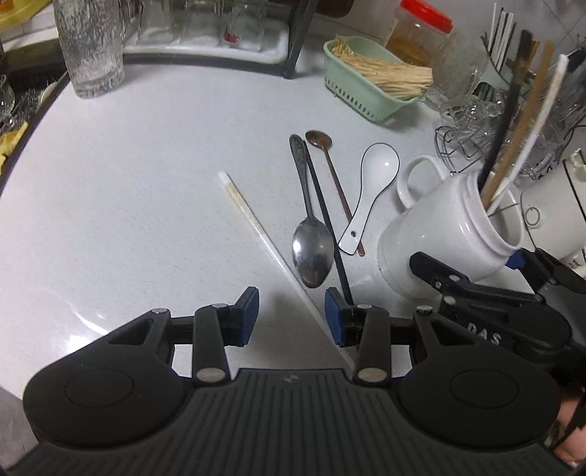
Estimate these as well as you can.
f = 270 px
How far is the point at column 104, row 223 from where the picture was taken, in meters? I'd say 0.201 meters.
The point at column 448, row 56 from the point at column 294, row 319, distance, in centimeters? I'd say 46.4 centimeters.
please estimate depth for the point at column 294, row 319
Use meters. That's 0.216 meters.
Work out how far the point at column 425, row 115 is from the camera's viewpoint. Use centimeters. Around 40.3 centimeters.
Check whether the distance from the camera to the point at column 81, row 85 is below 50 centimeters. Yes.
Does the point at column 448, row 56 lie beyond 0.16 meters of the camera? Yes.
